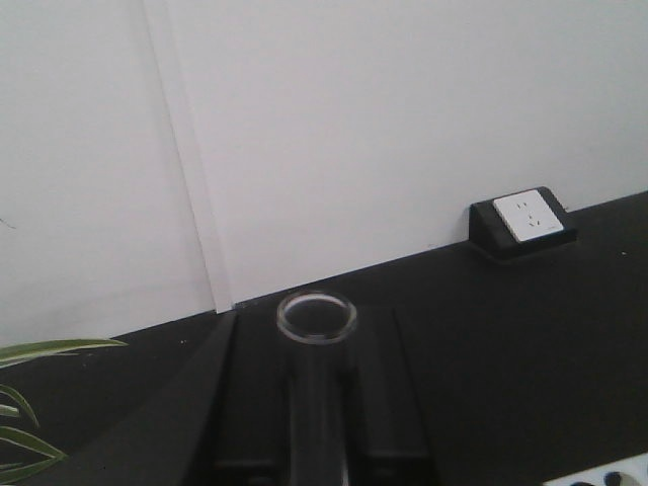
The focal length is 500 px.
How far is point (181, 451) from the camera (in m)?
0.070
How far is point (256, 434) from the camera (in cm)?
8.2
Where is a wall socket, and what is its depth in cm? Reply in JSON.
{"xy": [528, 215], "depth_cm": 83.3}
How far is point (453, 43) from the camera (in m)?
0.732
